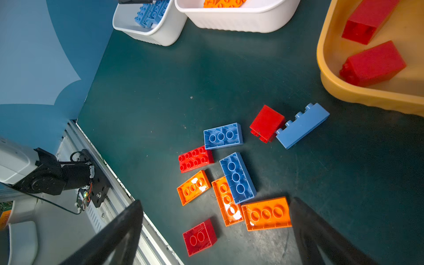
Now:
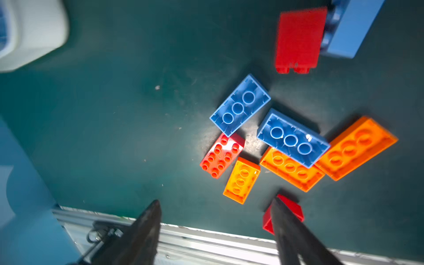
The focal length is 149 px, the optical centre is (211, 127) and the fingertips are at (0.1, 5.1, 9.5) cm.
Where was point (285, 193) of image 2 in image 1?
[213, 220]
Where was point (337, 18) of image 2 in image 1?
[287, 124]
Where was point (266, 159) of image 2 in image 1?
[217, 183]
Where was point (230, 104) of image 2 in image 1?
[219, 131]
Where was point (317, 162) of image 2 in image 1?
[243, 206]
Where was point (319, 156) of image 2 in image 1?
[245, 200]
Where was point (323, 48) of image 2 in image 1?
[276, 134]
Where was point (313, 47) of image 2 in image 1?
[271, 130]
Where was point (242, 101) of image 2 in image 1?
[225, 134]
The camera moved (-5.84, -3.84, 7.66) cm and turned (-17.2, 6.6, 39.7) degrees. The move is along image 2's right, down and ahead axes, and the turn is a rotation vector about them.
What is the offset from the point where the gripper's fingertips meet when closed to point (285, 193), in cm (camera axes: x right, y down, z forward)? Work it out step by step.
In image 1: (213, 220)
Lens distortion: small, but non-square pixels can throw off triangulation
Estimated depth ≈ 20.5 cm
Right of the camera ≈ 10.2 cm
Down from the camera ≈ 8.5 cm
Offset = (right, down, depth) − fingertips = (10.2, 8.5, 20.5) − (0.1, 5.1, 9.5) = (10.1, 3.4, 11.0) cm
Between the fingers? no
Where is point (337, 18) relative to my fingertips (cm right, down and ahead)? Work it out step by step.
In image 1: (287, 124)
Lens distortion: small
Without the rotation = (287, 124) rotated by (17.2, -6.6, -39.7) degrees = (238, 36)
Shift in x = 238 − 337 = -99 px
Pixels from centre = 238 − 211 = 27 px
Depth = (focal length × move right − pixels from centre × move ahead) ÷ shift = (149 × (-5.84) − 27 × 7.66) ÷ (-99) = (-870.16 − 206.82) ÷ (-99) = -1076.98 ÷ (-99) = 10.9 cm
Right of the camera ≈ 9.3 cm
Down from the camera ≈ -7.5 cm
Offset = (right, down, depth) − fingertips = (9.3, -7.5, 10.9) − (0.1, 5.1, 9.5) = (9.2, -12.6, 1.4) cm
Between the fingers? no
